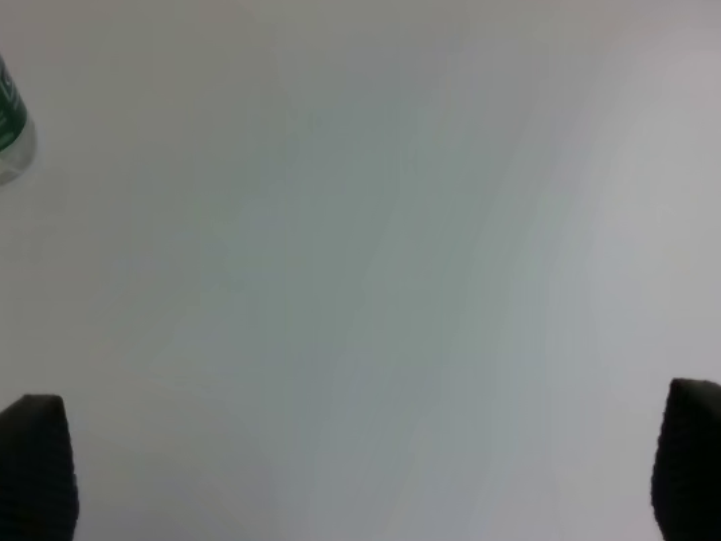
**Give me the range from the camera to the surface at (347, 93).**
around 0.455m

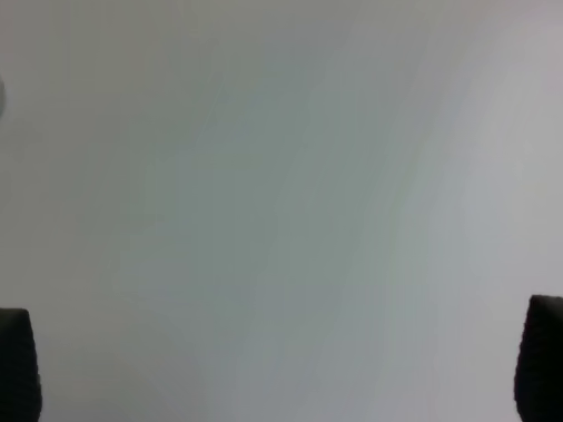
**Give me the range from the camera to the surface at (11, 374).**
around 0.108m

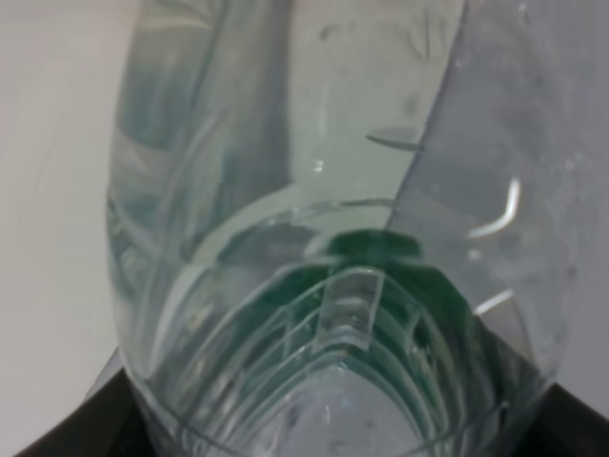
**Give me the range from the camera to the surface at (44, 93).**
around 0.215m

